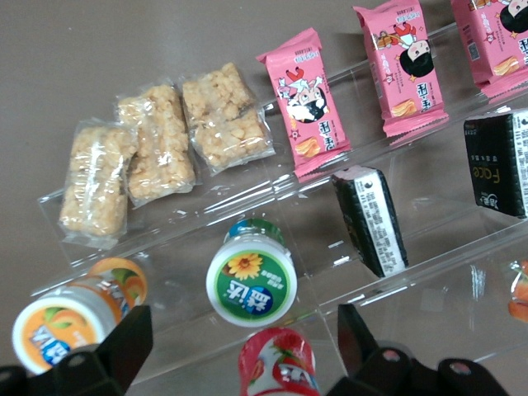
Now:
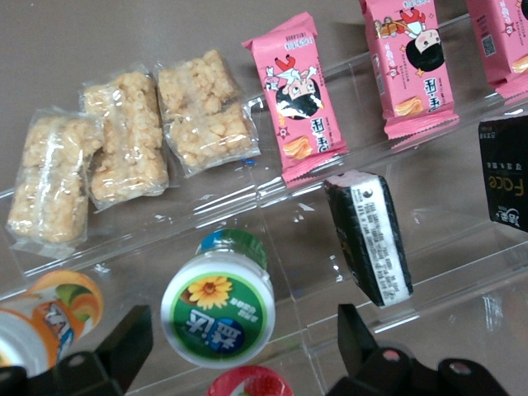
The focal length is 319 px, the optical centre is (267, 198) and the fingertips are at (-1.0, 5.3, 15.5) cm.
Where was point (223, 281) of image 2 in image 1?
[255, 257]
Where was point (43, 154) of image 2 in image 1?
[88, 160]
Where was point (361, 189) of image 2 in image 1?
[363, 181]
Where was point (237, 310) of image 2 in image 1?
[266, 280]
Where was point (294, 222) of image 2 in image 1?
[307, 211]
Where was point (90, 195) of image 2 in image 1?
[128, 193]
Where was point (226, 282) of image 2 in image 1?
[258, 258]
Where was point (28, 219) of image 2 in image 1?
[78, 215]
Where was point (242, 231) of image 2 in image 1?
[262, 220]
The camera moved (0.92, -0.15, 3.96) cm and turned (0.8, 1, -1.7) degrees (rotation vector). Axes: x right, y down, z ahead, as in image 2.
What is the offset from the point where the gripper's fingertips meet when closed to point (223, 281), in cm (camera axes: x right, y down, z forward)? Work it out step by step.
In image 1: (255, 257)
Lens distortion: small
With the camera's turn undone = (255, 257) rotated by (-0.8, -1, 1.7) degrees = (248, 261)
Parallax in x = 248 - 223 = 25 px
Pixels from centre = 248 - 267 = -19 px
Depth = (focal length · move right - pixels from centre · move ahead) / parallax = (319 · 0.92 - (-19) · 3.96) / 25 = (293.48 - (-75.24)) / 25 = 368.72 / 25 = 14.7 cm
Right of the camera = (x - centre x) · depth / focal length = (223 - 267) · 14.7 / 319 = -2.0 cm
Down from the camera = (y - centre y) · depth / focal length = (281 - 198) · 14.7 / 319 = 3.8 cm
Offset = (right, down, depth) - fingertips = (-2.0, 3.8, 14.7) - (-1.0, 5.3, 15.5) = (-1.0, -1.5, -0.8) cm
Between the fingers? maybe
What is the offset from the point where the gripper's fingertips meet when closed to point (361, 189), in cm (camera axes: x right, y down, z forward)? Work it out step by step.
In image 1: (363, 181)
Lens distortion: small
With the camera's turn undone = (363, 181) rotated by (-0.8, -1, 1.7) degrees = (357, 188)
Parallax in x = 357 - 361 = -4 px, too small to triangulate
Estimated depth ≈ 17.3 cm
Right of the camera = (x - centre x) · depth / focal length = (361 - 267) · 17.3 / 319 = 5.1 cm
Down from the camera = (y - centre y) · depth / focal length = (189 - 198) · 17.3 / 319 = -0.5 cm
Offset = (right, down, depth) - fingertips = (5.1, -0.5, 17.3) - (-1.0, 5.3, 15.5) = (6.1, -5.8, 1.8) cm
Between the fingers? no
